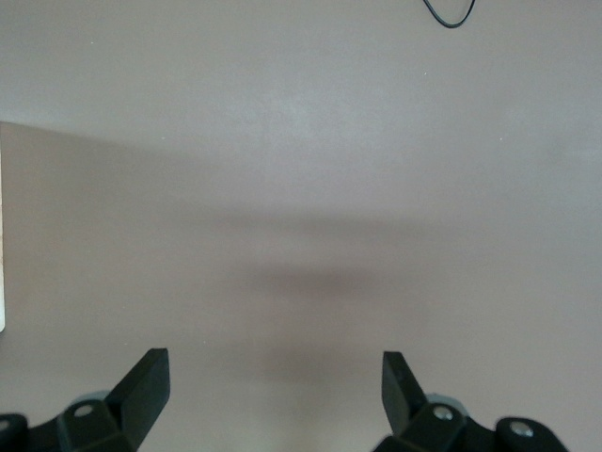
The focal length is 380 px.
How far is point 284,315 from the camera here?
59.6 centimetres

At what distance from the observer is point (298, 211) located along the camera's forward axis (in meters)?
0.567

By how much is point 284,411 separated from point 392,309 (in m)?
0.249

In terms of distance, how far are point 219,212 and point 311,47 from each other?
0.272 metres

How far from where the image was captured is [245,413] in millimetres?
621

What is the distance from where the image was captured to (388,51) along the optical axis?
0.529 metres

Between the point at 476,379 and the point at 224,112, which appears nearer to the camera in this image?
the point at 224,112

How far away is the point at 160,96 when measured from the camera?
0.536m

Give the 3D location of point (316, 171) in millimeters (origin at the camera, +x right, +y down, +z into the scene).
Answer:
(14, -76, 556)

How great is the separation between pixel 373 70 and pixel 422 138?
4.76 inches

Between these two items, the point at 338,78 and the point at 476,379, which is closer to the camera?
the point at 338,78

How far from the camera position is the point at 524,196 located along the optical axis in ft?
1.850

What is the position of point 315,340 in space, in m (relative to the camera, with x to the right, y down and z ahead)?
(0.014, 0.190, 0.604)

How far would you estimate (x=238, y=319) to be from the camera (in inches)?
23.49

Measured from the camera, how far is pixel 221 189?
55.9 cm

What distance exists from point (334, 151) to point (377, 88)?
107 millimetres

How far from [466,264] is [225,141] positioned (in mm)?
411

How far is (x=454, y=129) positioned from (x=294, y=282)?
1.082 ft

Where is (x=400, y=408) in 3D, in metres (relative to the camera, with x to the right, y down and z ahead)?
(0.028, 0.056, 0.113)

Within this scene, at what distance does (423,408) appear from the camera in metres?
0.101
